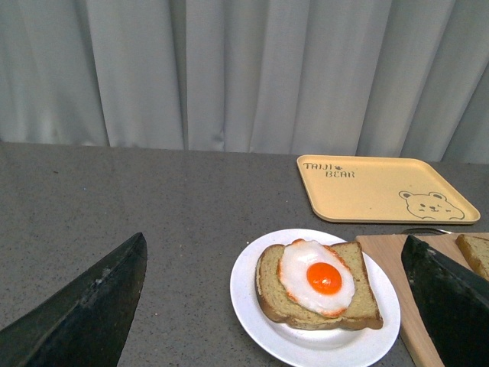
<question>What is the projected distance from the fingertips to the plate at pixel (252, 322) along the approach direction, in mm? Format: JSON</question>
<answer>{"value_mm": 138}</answer>
